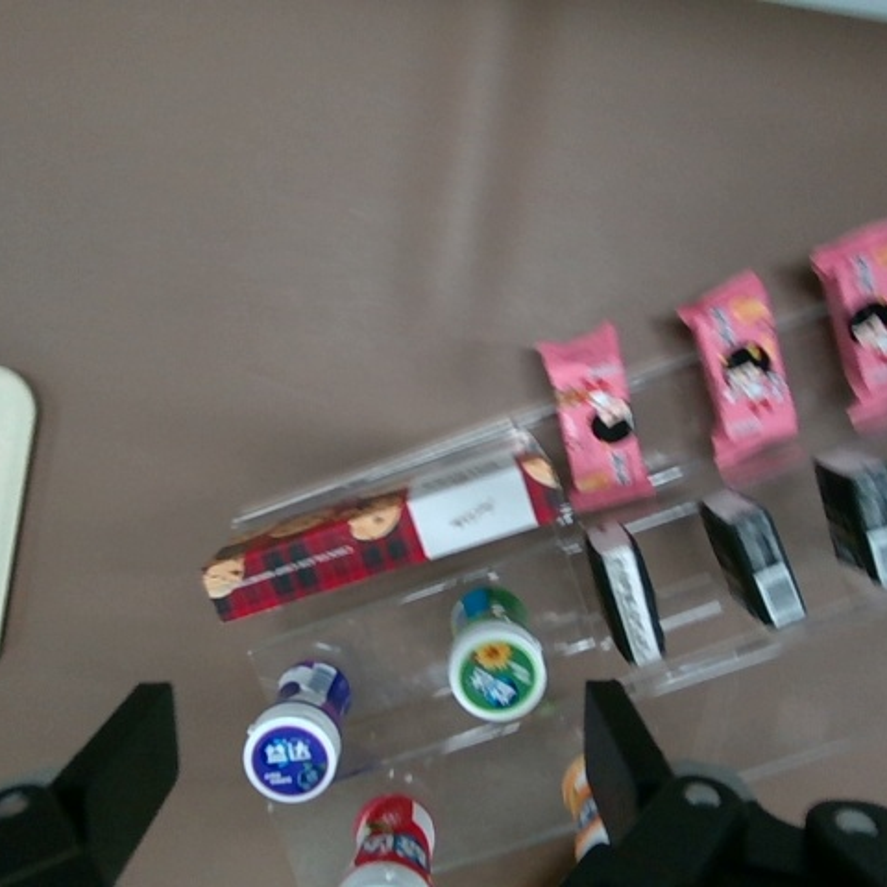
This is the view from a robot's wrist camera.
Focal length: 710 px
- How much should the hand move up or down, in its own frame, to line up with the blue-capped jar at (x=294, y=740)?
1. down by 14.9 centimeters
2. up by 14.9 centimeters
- 1. down by 14.9 centimeters
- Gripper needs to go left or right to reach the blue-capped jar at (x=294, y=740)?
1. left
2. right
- 1. left
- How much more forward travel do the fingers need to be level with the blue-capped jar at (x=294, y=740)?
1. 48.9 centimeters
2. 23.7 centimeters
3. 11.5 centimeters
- 2. 23.7 centimeters
